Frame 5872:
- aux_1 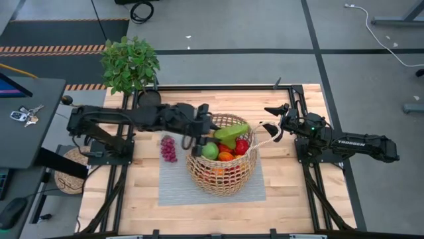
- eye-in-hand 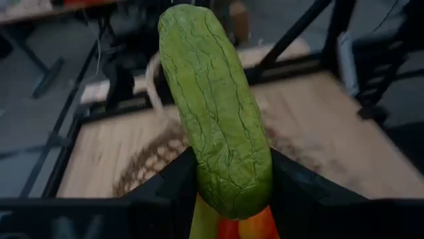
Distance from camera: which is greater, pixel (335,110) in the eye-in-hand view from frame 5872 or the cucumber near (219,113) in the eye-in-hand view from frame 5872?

Between pixel (335,110) in the eye-in-hand view from frame 5872 and the cucumber near (219,113) in the eye-in-hand view from frame 5872, the object deeper in the scene is pixel (335,110) in the eye-in-hand view from frame 5872.

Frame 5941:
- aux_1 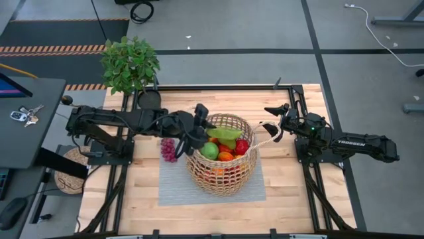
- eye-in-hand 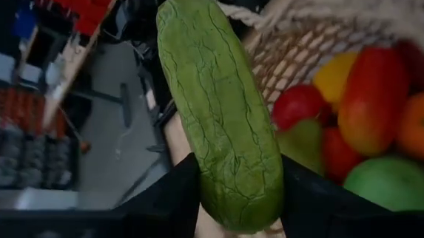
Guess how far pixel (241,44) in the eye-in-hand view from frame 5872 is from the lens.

The camera is separated from pixel (241,44) in the eye-in-hand view from frame 5872 by 232.1 centimetres.

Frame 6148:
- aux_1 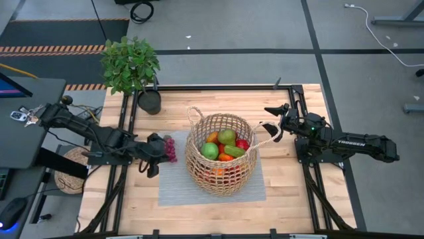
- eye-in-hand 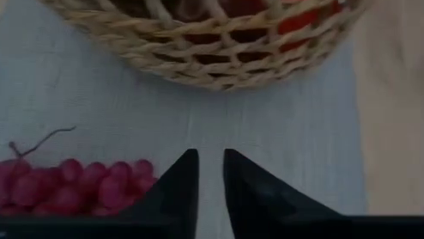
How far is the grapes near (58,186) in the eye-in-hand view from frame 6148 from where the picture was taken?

The camera is separated from the grapes near (58,186) in the eye-in-hand view from frame 6148 by 17.6 centimetres.

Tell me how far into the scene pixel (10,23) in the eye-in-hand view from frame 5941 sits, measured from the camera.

Pixel (10,23) in the eye-in-hand view from frame 5941 has a depth from the camera of 351.7 centimetres.

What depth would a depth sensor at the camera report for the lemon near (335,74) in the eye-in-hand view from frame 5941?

Relative to the camera, the lemon near (335,74) in the eye-in-hand view from frame 5941 sits at a depth of 30.3 centimetres.

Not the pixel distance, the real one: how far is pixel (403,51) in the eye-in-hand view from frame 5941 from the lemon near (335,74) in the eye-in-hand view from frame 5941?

The distance of pixel (403,51) in the eye-in-hand view from frame 5941 from the lemon near (335,74) in the eye-in-hand view from frame 5941 is about 7.4 centimetres.

